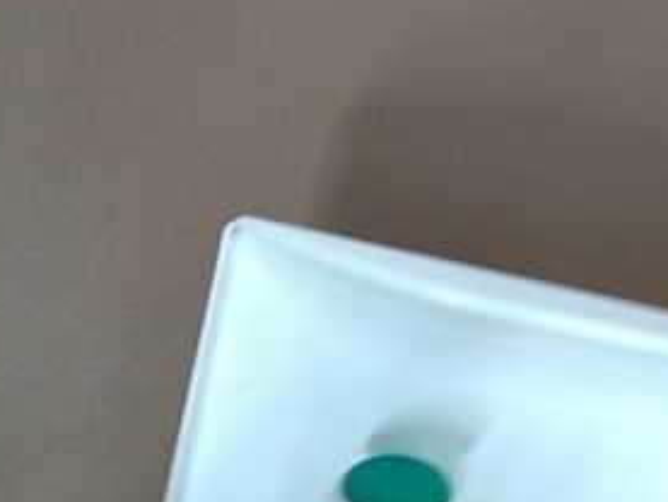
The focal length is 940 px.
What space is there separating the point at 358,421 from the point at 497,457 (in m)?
0.054

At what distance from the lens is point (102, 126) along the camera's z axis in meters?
0.404

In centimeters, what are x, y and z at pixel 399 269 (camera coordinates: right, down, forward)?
(2.1, 0.5, 28.8)

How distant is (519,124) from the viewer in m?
0.395

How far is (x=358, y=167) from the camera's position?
1.323 feet

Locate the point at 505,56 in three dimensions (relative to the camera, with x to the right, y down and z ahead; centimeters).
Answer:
(7.3, -8.3, 38.9)

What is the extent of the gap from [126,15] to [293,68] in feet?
0.225

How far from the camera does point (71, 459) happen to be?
1.442ft

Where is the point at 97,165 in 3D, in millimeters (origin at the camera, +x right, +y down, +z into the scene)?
(-95, -36, 408)

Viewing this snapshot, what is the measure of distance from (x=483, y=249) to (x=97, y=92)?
0.173 m

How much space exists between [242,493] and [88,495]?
0.114 meters

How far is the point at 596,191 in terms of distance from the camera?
0.400 meters

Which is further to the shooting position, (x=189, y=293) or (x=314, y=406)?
(x=189, y=293)

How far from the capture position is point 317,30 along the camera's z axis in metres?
0.391

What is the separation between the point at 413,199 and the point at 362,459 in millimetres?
115

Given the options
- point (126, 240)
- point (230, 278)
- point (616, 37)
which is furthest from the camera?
point (126, 240)

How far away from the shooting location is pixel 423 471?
0.340 meters

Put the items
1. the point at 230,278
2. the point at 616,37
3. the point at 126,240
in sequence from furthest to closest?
the point at 126,240, the point at 616,37, the point at 230,278

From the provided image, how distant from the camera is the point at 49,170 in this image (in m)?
0.409

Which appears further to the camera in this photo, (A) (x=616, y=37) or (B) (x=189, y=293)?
(B) (x=189, y=293)

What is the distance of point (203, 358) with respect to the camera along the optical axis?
348 millimetres

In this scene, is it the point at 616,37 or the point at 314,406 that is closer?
the point at 314,406

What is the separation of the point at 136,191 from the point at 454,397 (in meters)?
0.161
